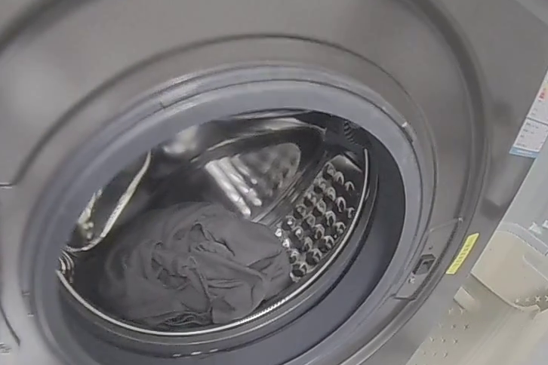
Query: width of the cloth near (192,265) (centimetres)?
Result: About 22.1 centimetres across.
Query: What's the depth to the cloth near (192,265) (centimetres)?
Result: It's 44.2 centimetres away.
